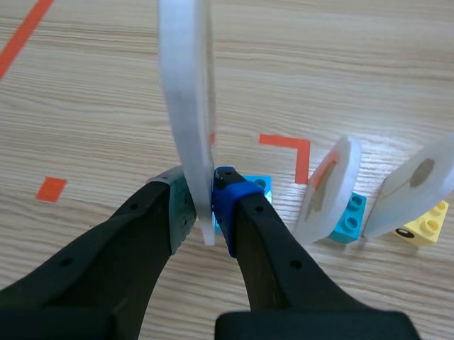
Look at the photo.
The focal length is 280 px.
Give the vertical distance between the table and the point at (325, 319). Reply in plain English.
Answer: The point at (325, 319) is 0.149m above the table.
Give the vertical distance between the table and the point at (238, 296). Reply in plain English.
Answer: Relative to the table, the height of the point at (238, 296) is 0.000m.
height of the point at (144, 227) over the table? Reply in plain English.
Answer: Measured up from the table, the point at (144, 227) is at 0.121m.
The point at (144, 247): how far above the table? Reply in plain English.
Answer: Relative to the table, the height of the point at (144, 247) is 0.118m.
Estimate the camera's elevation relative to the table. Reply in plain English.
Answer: The lens's height over the table is 0.206m.
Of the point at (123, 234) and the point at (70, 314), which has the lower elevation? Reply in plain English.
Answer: The one that's lower is the point at (123, 234).
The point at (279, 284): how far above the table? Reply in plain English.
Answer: The point at (279, 284) is 0.141m above the table.
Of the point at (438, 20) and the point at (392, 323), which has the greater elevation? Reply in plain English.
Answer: The one that's higher is the point at (392, 323).
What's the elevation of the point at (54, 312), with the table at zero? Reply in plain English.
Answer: Measured up from the table, the point at (54, 312) is at 0.151m.
